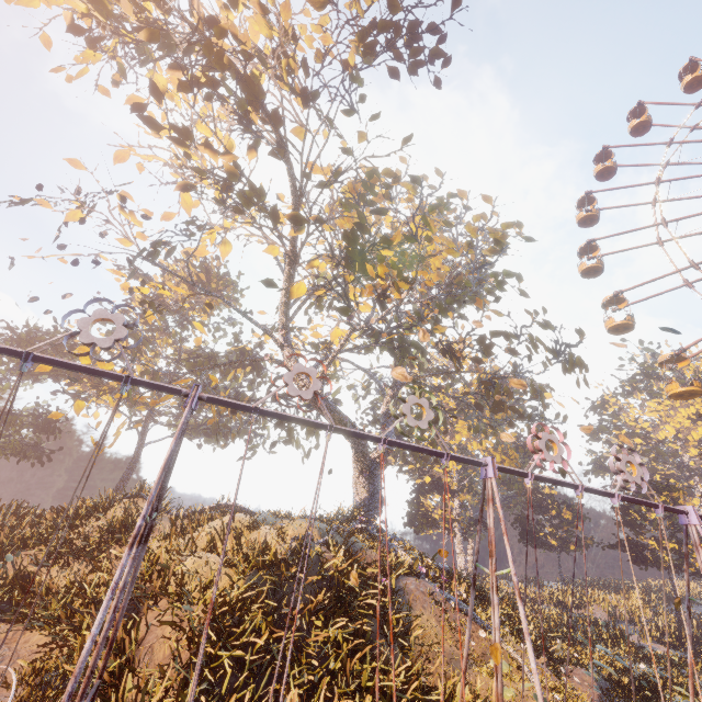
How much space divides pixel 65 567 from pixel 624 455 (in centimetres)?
2043

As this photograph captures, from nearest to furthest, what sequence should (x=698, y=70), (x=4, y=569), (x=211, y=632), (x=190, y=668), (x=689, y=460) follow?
(x=190, y=668) → (x=211, y=632) → (x=4, y=569) → (x=698, y=70) → (x=689, y=460)

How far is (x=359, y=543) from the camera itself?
16312 mm

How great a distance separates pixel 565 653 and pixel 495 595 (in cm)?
2065

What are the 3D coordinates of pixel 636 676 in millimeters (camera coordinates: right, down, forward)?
(14577, 16591, 17906)

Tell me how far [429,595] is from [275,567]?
6.53 metres

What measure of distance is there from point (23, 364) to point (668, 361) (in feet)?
100.0

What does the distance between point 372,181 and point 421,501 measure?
41.3m

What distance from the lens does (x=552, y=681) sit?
11789 mm

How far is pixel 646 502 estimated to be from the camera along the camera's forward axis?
8.45 m

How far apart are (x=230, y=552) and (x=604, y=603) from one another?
143 ft

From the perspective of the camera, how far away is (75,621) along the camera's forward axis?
10.5 m

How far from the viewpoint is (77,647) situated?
9.60 m

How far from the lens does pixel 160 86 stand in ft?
51.1

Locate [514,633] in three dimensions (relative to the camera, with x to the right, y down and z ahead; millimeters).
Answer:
(6143, 10580, 13148)

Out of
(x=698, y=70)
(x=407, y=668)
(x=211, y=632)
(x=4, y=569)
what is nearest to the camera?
(x=211, y=632)

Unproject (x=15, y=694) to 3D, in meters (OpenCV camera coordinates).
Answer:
(-8.15, 8.37, 8.54)

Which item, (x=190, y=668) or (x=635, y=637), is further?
(x=635, y=637)

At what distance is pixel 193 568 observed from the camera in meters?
11.5

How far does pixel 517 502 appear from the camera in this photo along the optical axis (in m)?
50.1

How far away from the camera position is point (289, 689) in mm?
8969

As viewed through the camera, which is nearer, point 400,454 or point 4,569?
point 4,569

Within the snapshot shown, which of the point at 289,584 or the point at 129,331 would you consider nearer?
the point at 289,584
